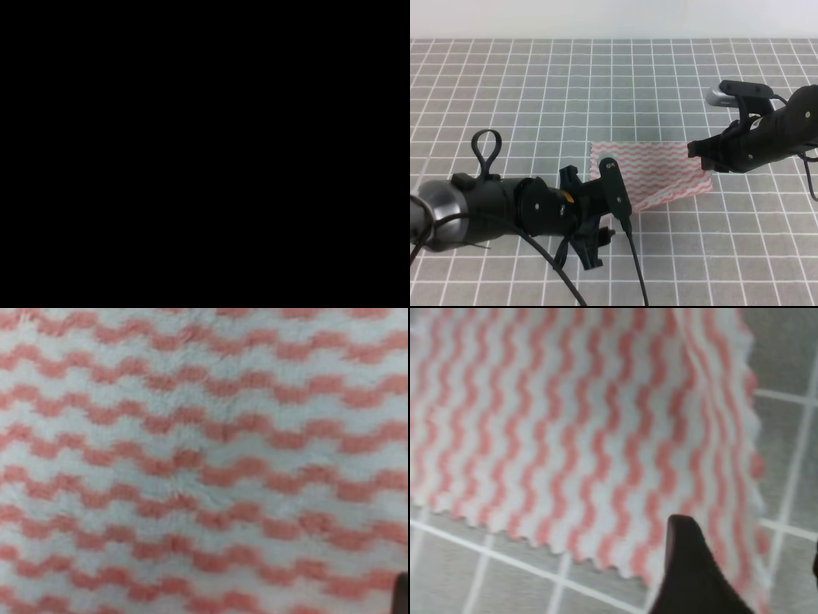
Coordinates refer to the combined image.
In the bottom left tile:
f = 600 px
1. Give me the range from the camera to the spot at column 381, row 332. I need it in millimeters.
196 millimeters.
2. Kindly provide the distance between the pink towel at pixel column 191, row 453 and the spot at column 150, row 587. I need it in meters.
0.047 meters.
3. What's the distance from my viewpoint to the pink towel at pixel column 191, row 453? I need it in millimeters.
205 millimeters.
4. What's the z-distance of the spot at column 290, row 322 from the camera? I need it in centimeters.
20.4 centimeters.
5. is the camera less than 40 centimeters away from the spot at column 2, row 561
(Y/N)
Y.
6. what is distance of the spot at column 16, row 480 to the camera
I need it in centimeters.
22.1 centimeters.
